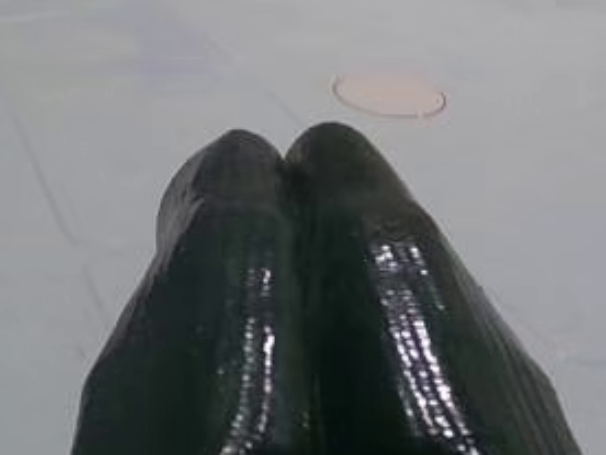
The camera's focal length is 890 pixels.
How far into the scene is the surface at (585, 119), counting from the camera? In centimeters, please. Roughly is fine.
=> 39 cm.
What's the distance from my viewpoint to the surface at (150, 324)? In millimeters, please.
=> 67 mm.
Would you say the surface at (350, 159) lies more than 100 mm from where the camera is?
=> No.
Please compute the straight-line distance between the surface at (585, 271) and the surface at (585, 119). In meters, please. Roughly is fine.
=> 0.13 m.
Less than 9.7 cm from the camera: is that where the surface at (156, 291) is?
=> Yes.
